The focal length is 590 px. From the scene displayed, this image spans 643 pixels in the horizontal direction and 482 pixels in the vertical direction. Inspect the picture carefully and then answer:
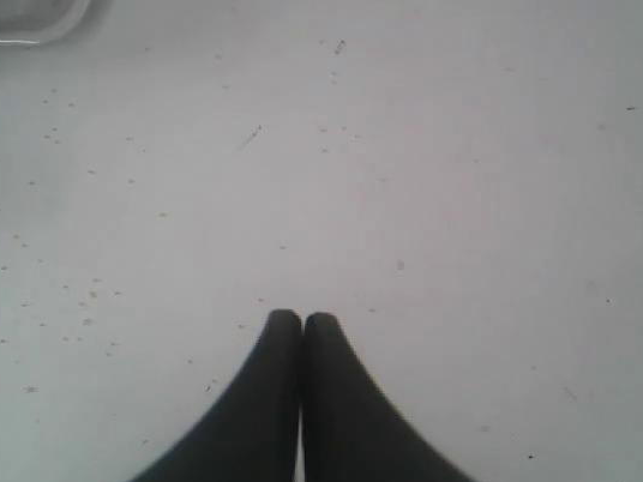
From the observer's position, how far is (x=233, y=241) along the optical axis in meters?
0.313

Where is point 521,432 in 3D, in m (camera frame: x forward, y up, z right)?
(0.300, -0.095, 0.099)

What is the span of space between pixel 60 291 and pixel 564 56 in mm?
293

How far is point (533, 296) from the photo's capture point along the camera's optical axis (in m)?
0.304

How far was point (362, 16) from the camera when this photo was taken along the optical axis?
0.318 metres

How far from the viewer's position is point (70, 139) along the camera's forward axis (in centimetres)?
32.1

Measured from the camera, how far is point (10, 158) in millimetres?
321

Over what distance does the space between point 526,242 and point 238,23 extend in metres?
0.193

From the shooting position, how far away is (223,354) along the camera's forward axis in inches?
12.18

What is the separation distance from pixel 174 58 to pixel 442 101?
147mm

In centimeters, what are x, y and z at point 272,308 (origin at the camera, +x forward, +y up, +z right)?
(31.0, -3.6, -2.5)

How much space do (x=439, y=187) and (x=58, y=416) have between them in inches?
9.17

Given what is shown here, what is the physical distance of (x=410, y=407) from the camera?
0.303m

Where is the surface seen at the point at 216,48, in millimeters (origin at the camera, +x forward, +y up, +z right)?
(320, 105, -57)

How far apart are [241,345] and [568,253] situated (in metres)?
0.174

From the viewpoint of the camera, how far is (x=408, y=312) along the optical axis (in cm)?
30.7

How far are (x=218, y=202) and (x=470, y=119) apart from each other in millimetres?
140

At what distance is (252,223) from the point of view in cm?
31.4
